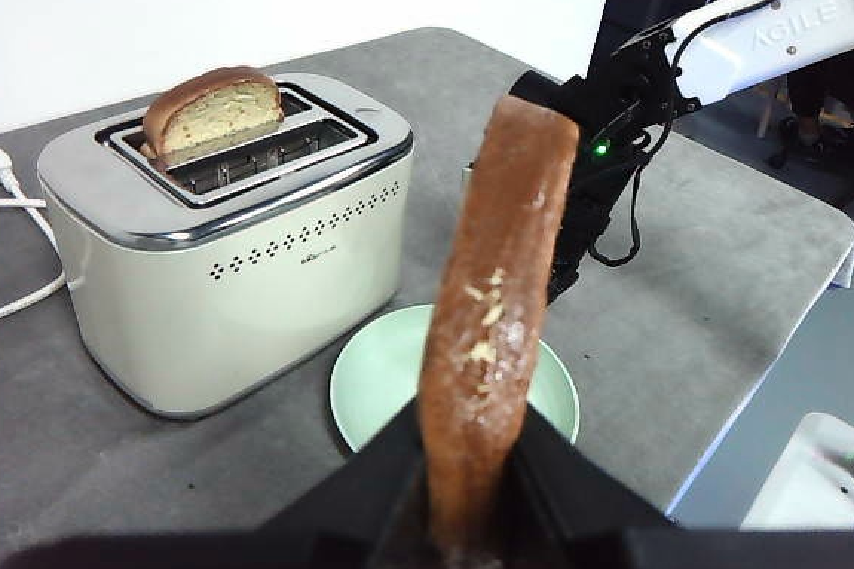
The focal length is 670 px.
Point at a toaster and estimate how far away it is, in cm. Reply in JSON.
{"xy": [220, 266], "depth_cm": 42.1}
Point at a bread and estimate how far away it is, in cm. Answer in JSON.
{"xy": [489, 339], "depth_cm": 9.4}
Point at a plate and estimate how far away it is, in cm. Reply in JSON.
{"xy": [370, 381], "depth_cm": 55.1}
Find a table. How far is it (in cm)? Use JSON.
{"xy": [694, 250], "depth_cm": 79.1}
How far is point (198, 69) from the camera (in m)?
0.942
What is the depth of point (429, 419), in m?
0.096
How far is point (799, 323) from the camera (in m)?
0.718
